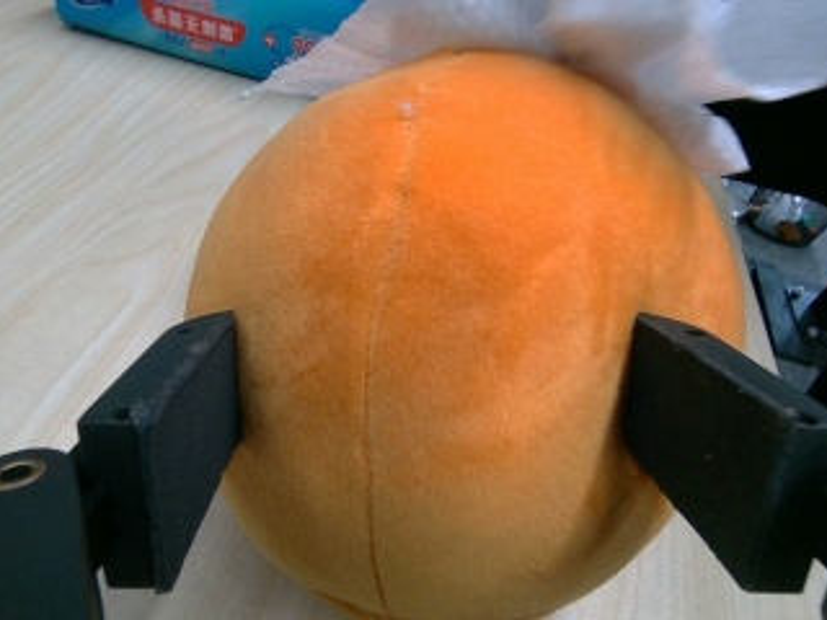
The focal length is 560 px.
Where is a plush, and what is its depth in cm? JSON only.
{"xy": [458, 226], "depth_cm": 8.2}
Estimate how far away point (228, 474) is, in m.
0.094
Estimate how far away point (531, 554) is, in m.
0.081
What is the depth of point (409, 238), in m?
0.082
